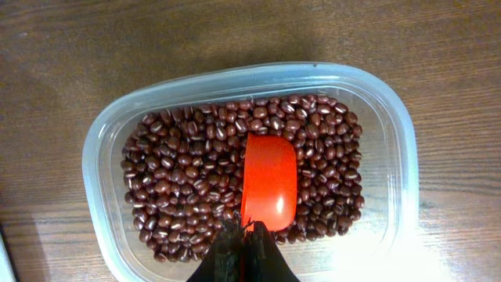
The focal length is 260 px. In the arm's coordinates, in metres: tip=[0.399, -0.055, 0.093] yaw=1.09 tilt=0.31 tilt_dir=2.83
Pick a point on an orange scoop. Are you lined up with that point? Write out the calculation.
Orange scoop: at (270, 173)
Where the gripper would land: (251, 203)
Error right in the image ≈ 0.010 m
Error up in the image ≈ 0.014 m
Image right, in the arm's axes = (cos(yaw), sin(yaw)) = (cos(1.09), sin(1.09)) = (0.462, 0.887)
Image up, in the arm's axes = (-sin(yaw), cos(yaw)) = (-0.887, 0.462)
Move = error right × image right + error up × image up = 0.010 × (0.462, 0.887) + 0.014 × (-0.887, 0.462) = (-0.008, 0.015) m
Target = tip + move = (0.399, -0.055) + (-0.008, 0.015) = (0.391, -0.040) m
Distance to move = √((-0.008)² + 0.015²) = 0.017 m
Lined up (within 0.02 m)? 0.017 < 0.02, so yes
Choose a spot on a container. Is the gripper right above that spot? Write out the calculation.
Container: at (331, 258)
Where the gripper would land: (251, 203)
Error right in the image ≈ 0.063 m
Error up in the image ≈ -0.073 m
Image right, in the arm's axes = (cos(yaw), sin(yaw)) = (cos(1.09), sin(1.09)) = (0.462, 0.887)
Image up, in the arm's axes = (-sin(yaw), cos(yaw)) = (-0.887, 0.462)
Move = error right × image right + error up × image up = 0.063 × (0.462, 0.887) + (-0.073) × (-0.887, 0.462) = (0.094, 0.022) m
Target = tip + move = (0.399, -0.055) + (0.094, 0.022) = (0.493, -0.033) m
Distance to move = √(0.094² + 0.022²) = 0.097 m
Lined up (within 0.02 m)? 0.097 ≥ 0.02, so no
